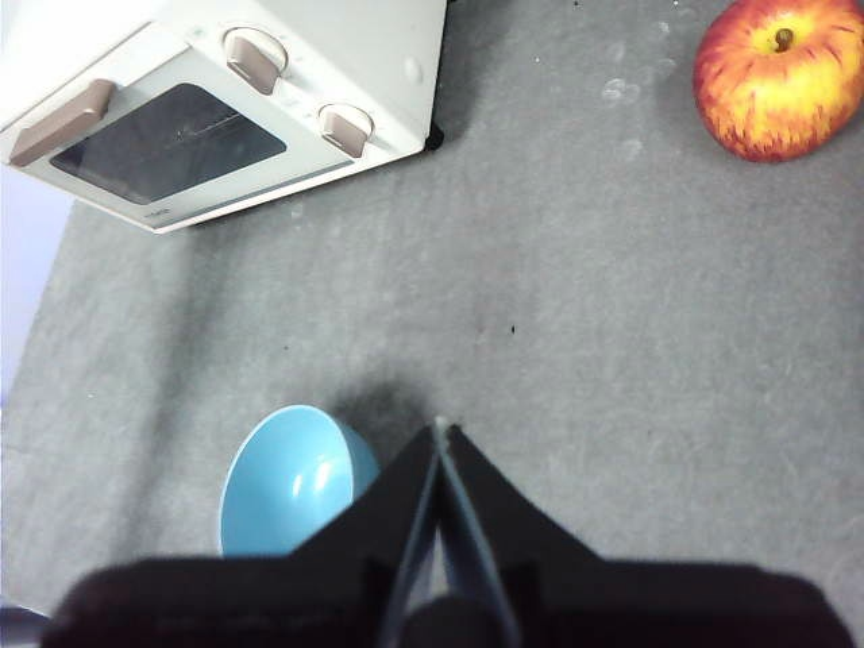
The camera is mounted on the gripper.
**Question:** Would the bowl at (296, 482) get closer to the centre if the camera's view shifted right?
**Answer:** No

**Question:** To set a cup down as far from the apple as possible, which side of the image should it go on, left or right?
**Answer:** Left

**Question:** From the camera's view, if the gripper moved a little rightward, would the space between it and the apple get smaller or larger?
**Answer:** Smaller

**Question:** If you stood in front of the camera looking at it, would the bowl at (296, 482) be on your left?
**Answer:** No

